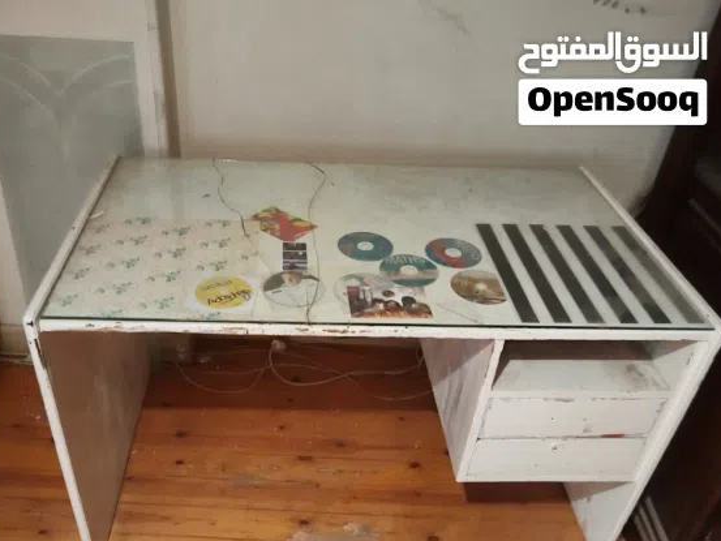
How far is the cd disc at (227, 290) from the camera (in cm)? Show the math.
Edge pixels: (193, 292), (253, 292)
Actual size ≈ 11.2 cm
Size in the image = 253 - 193 = 60 px
Focal length ≈ 630 px
Distance from the camera = focal length · actual size / size in the image = 630 · 11.2 / 60 = 117.6 cm
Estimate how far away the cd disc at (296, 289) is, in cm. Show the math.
Edge pixels: (262, 285), (323, 292)
Actual size ≈ 11.7 cm
Size in the image = √((323 - 262)² + (292 - 285)²) = 61 px
Distance from the camera = focal length · actual size / size in the image = 630 · 11.7 / 61 = 120.8 cm
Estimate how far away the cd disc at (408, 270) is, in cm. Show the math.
Edge pixels: (379, 268), (438, 272)
Actual size ≈ 12.1 cm
Size in the image = √((438 - 379)² + (272 - 268)²) = 59 px
Distance from the camera = focal length · actual size / size in the image = 630 · 12.1 / 59 = 129.2 cm
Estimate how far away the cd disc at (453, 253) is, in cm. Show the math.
Edge pixels: (425, 247), (481, 258)
Actual size ≈ 12.3 cm
Size in the image = √((481 - 425)² + (258 - 247)²) = 57 px
Distance from the camera = focal length · actual size / size in the image = 630 · 12.3 / 57 = 135.9 cm
